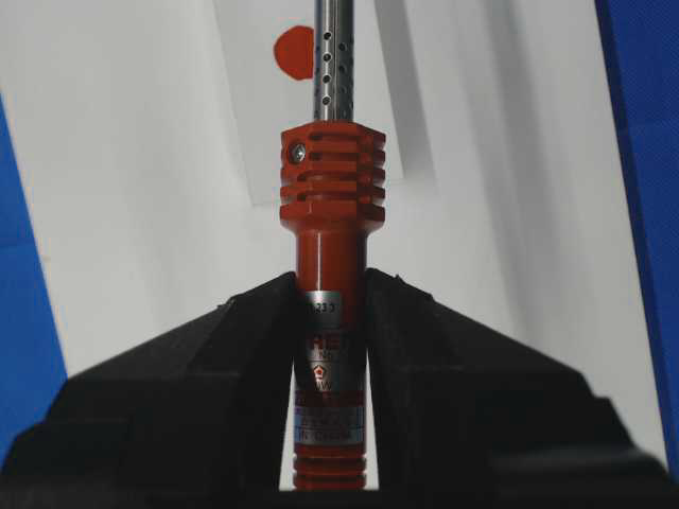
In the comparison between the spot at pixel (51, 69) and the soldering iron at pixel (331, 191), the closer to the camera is the soldering iron at pixel (331, 191).
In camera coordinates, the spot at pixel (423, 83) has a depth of 267 mm.
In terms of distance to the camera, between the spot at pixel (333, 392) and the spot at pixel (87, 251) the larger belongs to the spot at pixel (87, 251).
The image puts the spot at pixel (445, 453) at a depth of 73 mm.
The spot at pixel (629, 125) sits 270 mm from the camera.
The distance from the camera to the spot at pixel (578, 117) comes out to 269 mm.
